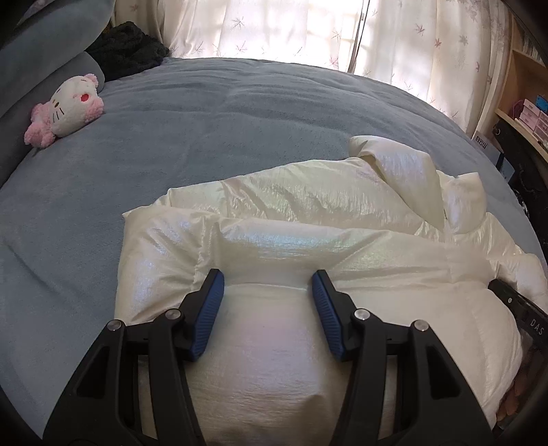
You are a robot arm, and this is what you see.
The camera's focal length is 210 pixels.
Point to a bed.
(206,120)

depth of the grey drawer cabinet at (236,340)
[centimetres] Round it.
No grey drawer cabinet in view.

